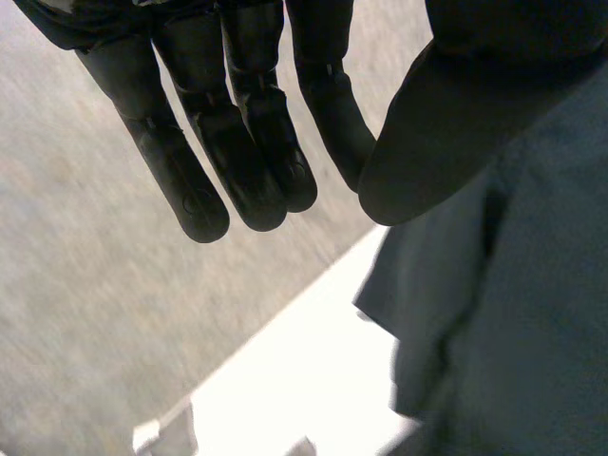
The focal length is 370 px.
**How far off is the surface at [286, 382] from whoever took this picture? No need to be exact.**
19 in.

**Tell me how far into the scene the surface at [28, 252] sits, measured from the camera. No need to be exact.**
22 in.

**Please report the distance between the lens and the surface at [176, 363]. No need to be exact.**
25 in.

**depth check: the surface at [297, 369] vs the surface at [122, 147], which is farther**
The surface at [122, 147].

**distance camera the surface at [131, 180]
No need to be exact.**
23 in.

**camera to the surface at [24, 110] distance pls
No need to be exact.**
21 in.

